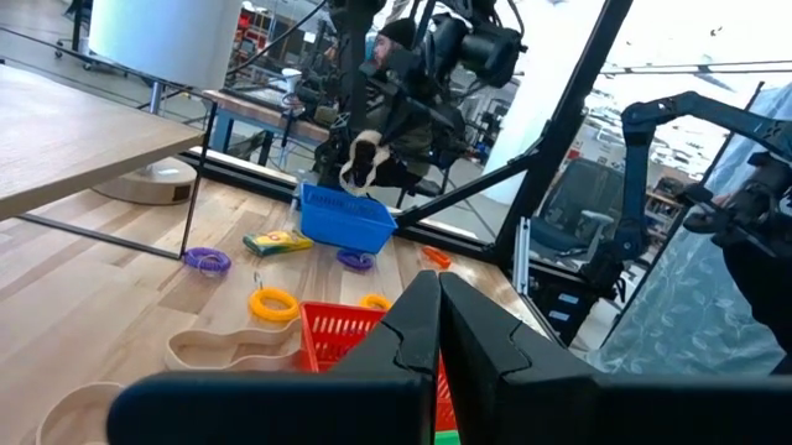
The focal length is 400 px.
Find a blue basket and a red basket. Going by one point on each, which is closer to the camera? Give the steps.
Blue basket: at (348, 221), depth ≈ 60.9 cm
Red basket: at (337, 323), depth ≈ 36.1 cm
Comparison: 36.1 < 60.9
Answer: red basket
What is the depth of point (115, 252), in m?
0.41
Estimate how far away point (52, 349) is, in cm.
28.6
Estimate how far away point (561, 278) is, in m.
0.86
